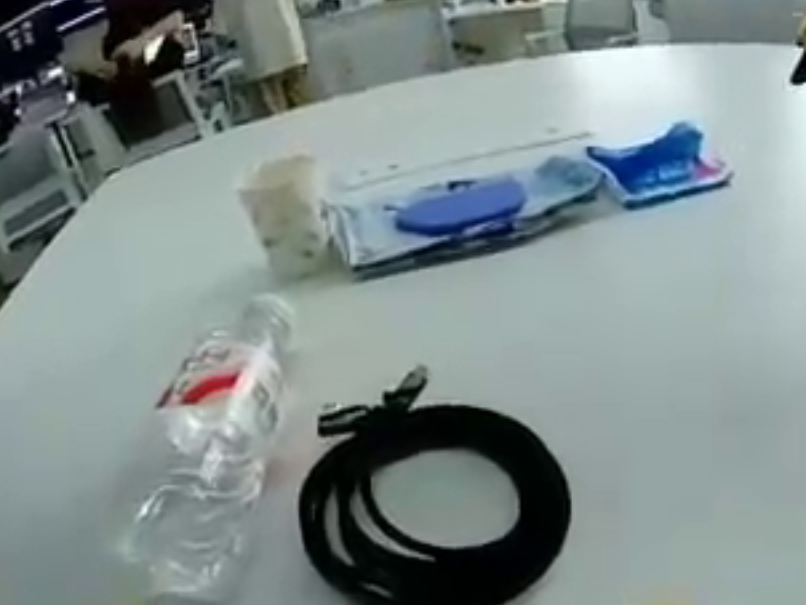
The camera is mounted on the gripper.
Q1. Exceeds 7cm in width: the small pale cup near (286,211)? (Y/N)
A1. N

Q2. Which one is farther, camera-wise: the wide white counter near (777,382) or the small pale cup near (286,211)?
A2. The small pale cup

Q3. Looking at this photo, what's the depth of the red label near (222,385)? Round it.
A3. Roughly 24cm

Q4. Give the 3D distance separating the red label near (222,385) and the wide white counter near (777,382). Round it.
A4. Roughly 27cm

